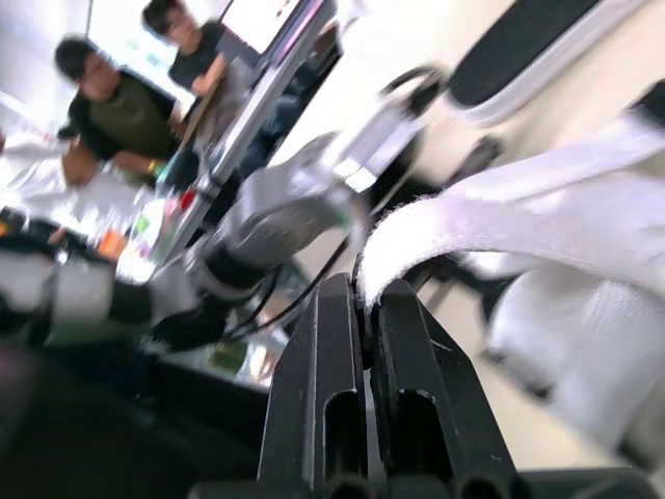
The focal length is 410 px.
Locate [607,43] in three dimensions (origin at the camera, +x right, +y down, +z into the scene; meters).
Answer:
(0.185, -0.144, 0.271)

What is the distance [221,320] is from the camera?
356mm

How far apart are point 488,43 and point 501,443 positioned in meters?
0.34

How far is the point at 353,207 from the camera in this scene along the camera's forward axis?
19.6 centimetres

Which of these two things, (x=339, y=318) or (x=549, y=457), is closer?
(x=339, y=318)

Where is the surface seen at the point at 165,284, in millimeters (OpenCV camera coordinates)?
(-145, 26, 348)

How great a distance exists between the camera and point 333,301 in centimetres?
7.7

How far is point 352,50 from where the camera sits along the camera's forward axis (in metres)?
0.71

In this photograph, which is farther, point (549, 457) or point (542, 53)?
point (542, 53)

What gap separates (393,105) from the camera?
7.01 inches

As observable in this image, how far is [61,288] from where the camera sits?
0.961 feet

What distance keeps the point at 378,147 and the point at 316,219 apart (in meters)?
0.12

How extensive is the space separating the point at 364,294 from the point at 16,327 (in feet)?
0.99

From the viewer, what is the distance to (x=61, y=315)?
0.29 m

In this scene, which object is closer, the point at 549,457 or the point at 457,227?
the point at 457,227

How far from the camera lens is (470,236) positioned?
0.08m

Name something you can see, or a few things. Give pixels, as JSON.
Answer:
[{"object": "long white strap", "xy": [499, 222]}]

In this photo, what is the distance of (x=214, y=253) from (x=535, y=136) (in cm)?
25.1
